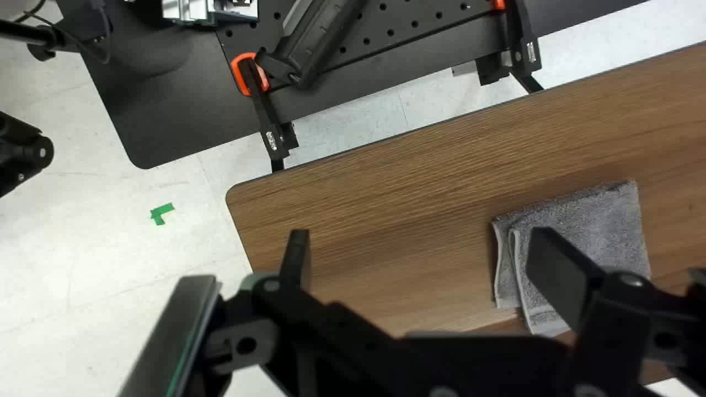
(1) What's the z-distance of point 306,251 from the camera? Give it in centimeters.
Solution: 13.8 centimetres
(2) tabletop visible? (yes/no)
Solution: yes
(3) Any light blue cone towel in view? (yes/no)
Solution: no
